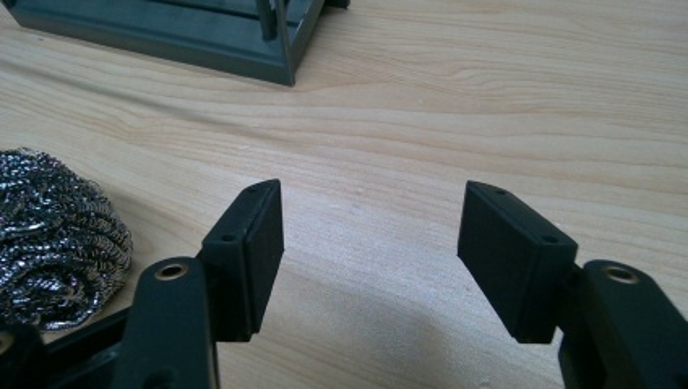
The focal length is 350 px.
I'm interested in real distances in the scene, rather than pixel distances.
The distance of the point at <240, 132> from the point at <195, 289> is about 13 cm.
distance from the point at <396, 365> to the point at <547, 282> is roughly 6 cm
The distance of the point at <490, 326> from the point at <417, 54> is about 16 cm.
